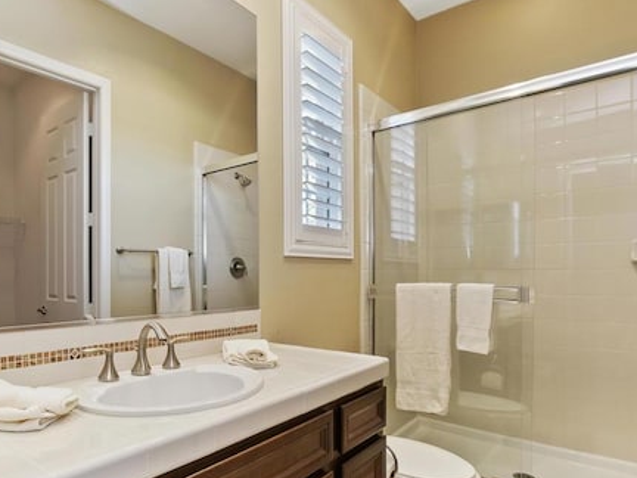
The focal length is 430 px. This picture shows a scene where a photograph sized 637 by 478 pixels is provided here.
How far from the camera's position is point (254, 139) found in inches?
66.5

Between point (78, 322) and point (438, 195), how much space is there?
2089 mm

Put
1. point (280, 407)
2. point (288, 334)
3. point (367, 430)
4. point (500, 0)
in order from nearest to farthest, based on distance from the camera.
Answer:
point (280, 407) < point (367, 430) < point (288, 334) < point (500, 0)

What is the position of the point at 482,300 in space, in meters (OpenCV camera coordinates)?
(0.77, 0.30, 2.19)

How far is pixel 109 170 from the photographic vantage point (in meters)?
1.23

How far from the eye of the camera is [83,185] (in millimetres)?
1150

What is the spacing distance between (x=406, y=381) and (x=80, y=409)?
179 cm

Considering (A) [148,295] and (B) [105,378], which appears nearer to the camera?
(B) [105,378]

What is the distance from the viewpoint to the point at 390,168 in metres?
2.54

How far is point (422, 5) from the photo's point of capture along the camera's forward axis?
2976mm

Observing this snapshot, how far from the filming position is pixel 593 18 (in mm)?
2636

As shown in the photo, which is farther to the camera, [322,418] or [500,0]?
[500,0]

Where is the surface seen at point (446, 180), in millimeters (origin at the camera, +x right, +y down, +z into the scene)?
(704, -322, 2613)

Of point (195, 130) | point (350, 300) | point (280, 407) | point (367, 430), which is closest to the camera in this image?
point (280, 407)

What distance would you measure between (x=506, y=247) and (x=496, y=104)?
73 centimetres

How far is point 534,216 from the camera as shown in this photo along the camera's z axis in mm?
2476

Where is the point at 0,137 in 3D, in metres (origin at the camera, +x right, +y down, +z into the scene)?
(-0.77, -0.24, 0.97)

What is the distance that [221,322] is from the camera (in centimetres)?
149

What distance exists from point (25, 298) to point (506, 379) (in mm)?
2295

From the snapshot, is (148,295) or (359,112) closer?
(148,295)

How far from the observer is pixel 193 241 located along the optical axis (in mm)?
1462

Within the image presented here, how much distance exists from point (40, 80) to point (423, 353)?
1.97m

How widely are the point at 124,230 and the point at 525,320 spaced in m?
2.08
